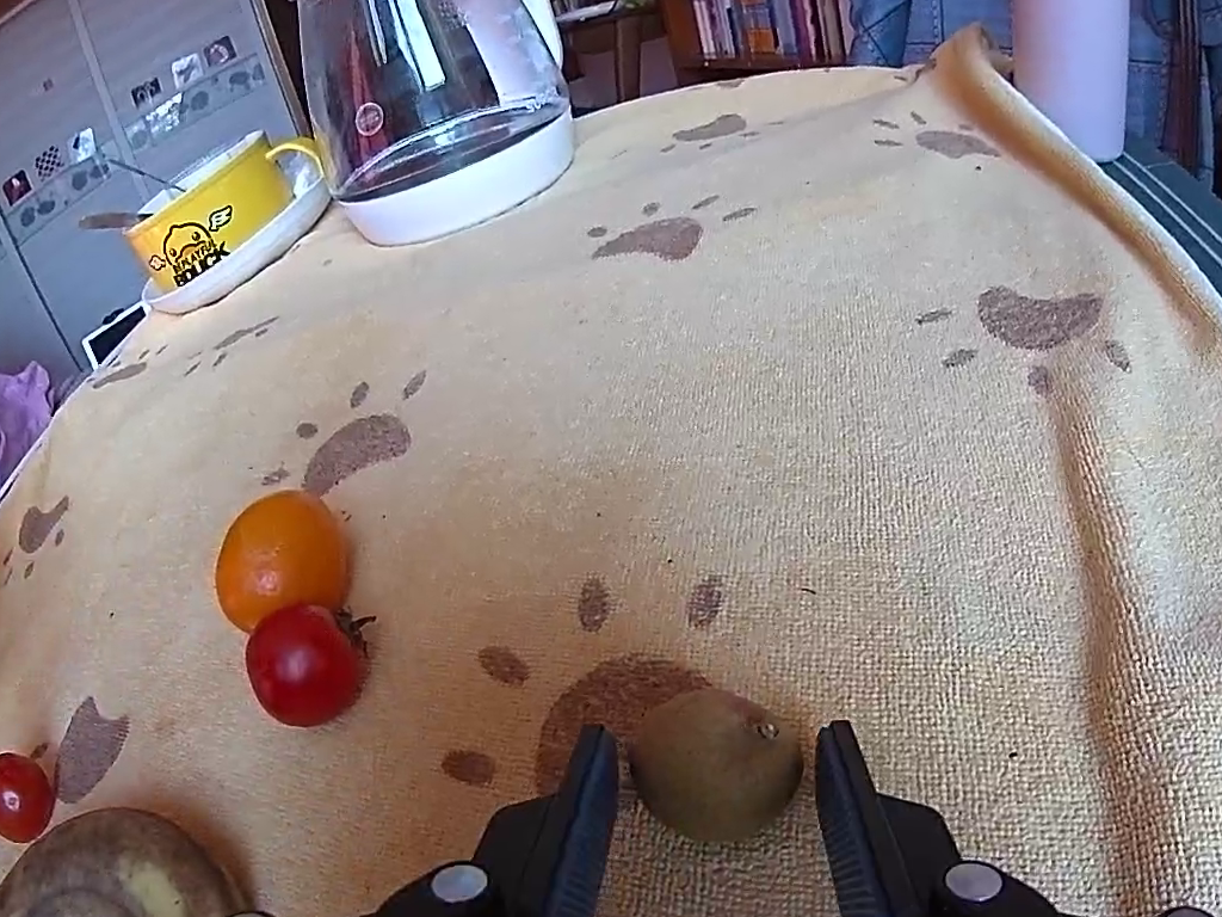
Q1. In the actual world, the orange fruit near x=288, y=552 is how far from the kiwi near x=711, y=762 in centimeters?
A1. About 12.2 cm apart.

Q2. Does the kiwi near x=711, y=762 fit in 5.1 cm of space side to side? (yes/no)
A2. yes

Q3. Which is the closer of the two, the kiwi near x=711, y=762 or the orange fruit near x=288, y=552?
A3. The kiwi is the nearer one.

